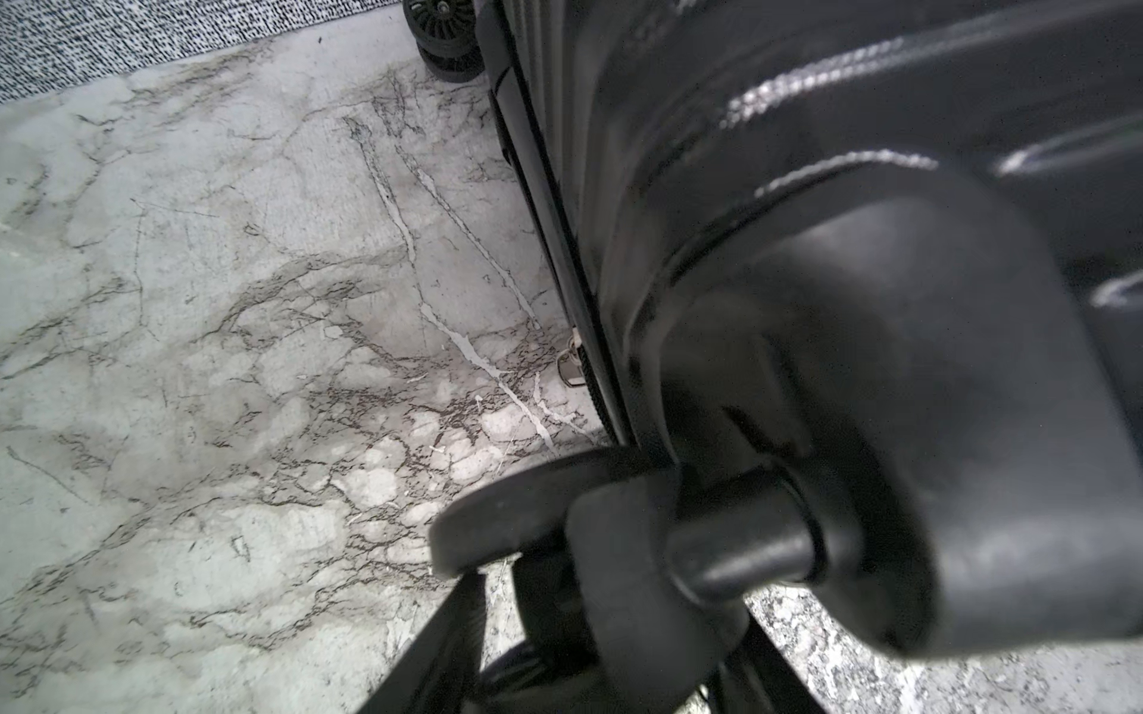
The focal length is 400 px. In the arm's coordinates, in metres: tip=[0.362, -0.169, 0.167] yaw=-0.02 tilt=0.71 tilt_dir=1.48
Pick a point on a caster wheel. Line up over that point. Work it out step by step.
Caster wheel: at (643, 557)
Spot straight below the gripper: (563, 510)
Error right in the image ~ 0.006 m
Error up in the image ~ 0.014 m (measured in the arm's xy plane; from this camera angle, the point appears below the landing spot)
Image right, in the arm's axes = (cos(yaw), sin(yaw)) = (cos(-0.02), sin(-0.02)) = (1.000, -0.020)
Image up, in the arm's axes = (-sin(yaw), cos(yaw)) = (0.020, 1.000)
Move = error right * image right + error up * image up = 0.006 * (1.000, -0.020) + 0.014 * (0.020, 1.000) = (0.006, 0.014) m
Target = tip + move = (0.362, -0.169) + (0.006, 0.014) = (0.368, -0.155) m
Distance to move = sqrt(0.006**2 + 0.014**2) = 0.015 m
Lined up to begin with (within 0.02 m)? 0.015 < 0.02, so yes
